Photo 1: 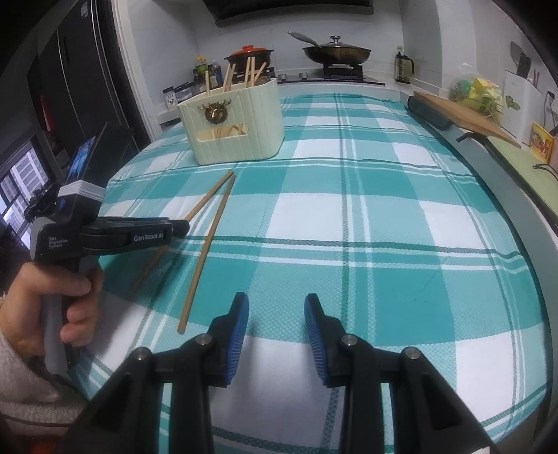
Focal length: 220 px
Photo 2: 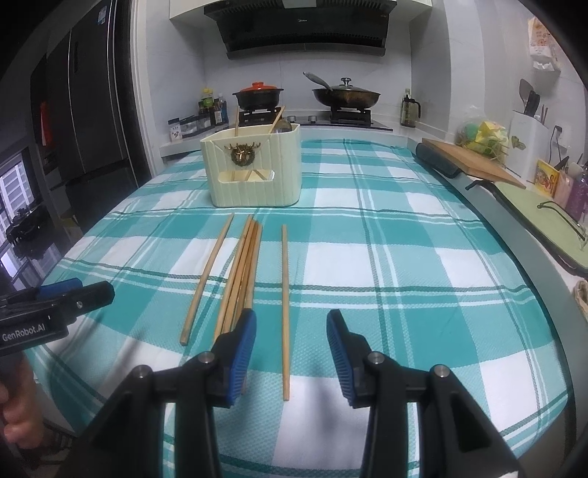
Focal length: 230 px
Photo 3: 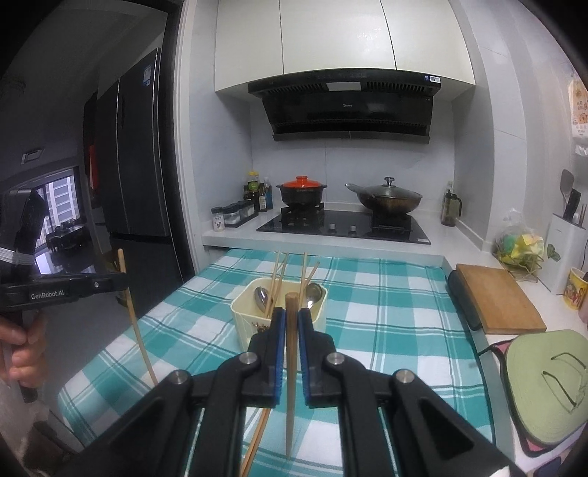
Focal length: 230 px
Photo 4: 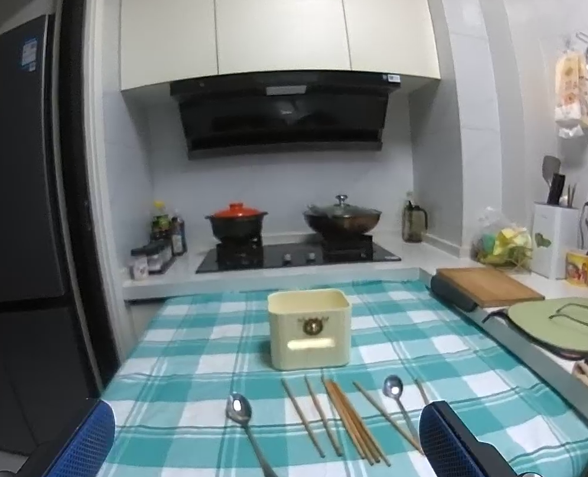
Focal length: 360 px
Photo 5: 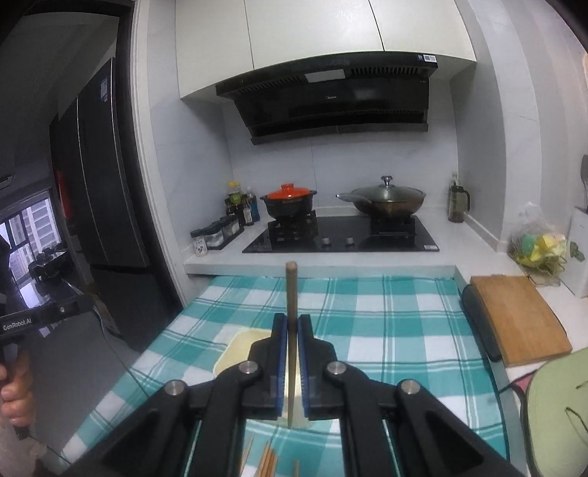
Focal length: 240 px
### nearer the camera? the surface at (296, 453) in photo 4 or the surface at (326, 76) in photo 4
The surface at (296, 453) in photo 4

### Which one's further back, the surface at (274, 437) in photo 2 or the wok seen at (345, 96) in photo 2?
The wok seen at (345, 96) in photo 2

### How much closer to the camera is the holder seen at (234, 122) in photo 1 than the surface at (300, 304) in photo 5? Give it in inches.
14.9 inches

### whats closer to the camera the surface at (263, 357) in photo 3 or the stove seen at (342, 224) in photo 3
The surface at (263, 357) in photo 3

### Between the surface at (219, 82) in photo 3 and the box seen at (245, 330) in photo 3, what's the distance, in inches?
Approx. 45.4 inches

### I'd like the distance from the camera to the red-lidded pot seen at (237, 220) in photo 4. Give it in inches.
Approx. 53.8 inches

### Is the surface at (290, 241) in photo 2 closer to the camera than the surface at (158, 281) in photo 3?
Yes

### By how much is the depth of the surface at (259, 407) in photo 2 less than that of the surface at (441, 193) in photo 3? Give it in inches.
36.3 inches

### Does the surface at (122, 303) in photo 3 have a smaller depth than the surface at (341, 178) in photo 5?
No

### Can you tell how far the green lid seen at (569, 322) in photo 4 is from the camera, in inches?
Approx. 24.8 inches

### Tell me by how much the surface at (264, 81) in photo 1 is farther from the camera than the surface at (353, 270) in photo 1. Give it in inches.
Approx. 5.5 inches

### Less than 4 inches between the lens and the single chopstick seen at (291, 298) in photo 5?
No

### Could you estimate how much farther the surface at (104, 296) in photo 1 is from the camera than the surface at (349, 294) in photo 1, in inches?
Approx. 1.1 inches

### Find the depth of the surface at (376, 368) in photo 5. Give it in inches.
Approx. 16.4 inches

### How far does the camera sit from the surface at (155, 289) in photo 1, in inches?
Approx. 7.4 inches

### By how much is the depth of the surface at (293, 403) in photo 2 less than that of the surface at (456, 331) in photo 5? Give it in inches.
12.2 inches

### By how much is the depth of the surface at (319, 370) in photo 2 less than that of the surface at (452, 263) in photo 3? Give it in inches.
17.5 inches

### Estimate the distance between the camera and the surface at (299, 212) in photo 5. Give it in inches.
Approx. 39.6 inches

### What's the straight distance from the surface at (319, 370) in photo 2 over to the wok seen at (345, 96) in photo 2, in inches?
Approx. 38.7 inches

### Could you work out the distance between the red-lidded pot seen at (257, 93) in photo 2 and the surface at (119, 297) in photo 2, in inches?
Approx. 39.0 inches

